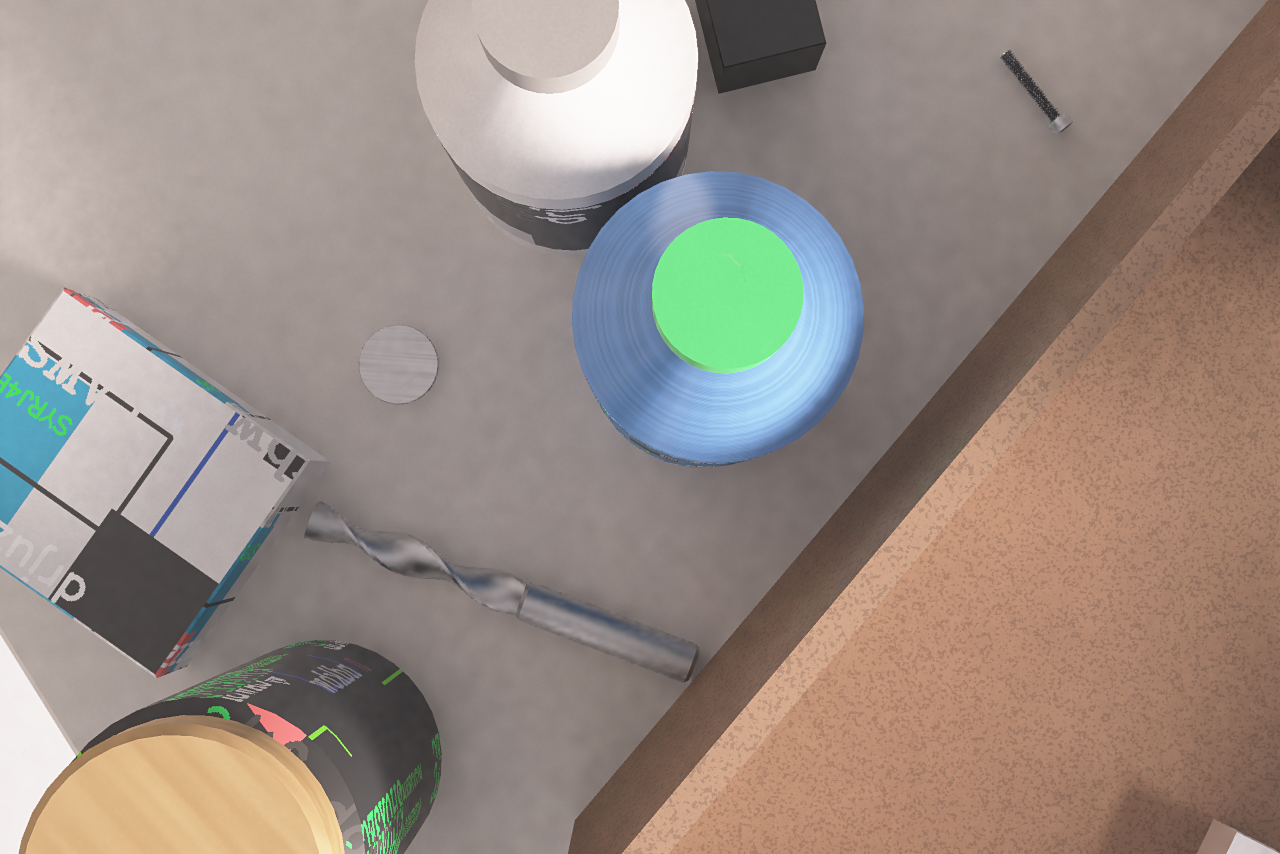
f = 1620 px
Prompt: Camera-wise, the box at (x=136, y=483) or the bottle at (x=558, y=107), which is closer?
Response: bottle

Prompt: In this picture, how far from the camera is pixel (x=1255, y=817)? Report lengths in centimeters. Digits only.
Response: 45.2

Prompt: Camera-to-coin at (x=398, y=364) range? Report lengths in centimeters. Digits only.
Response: 45.9

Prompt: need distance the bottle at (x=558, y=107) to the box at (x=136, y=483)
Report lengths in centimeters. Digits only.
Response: 16.5

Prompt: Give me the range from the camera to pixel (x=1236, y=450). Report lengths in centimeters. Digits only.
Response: 45.6

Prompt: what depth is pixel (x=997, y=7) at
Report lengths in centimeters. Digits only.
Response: 46.4

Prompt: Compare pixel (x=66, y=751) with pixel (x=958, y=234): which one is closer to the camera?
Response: pixel (x=958, y=234)

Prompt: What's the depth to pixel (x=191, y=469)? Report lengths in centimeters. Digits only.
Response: 43.0

